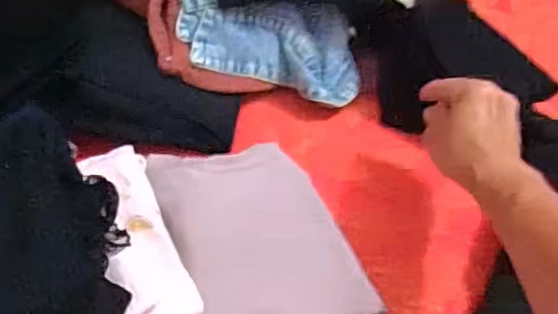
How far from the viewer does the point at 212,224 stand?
1.706ft

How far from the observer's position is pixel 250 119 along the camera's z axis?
2.172 feet

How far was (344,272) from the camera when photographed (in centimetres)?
50.0

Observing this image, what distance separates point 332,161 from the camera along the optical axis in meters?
0.621

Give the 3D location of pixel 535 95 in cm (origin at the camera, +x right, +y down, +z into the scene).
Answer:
(27.1, -7.0, 70.9)

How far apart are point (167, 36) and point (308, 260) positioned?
277 mm

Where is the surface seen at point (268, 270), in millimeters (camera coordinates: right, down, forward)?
(-12, 91, 496)

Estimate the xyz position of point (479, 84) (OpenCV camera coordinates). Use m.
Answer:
(0.154, -0.059, 0.508)

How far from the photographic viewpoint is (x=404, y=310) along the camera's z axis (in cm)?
52.2

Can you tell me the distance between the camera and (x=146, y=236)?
42.1cm

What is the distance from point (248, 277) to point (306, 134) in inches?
8.19

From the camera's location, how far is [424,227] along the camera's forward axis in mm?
577

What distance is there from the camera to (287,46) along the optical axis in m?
0.660

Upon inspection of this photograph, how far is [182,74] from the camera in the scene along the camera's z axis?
61.5 centimetres
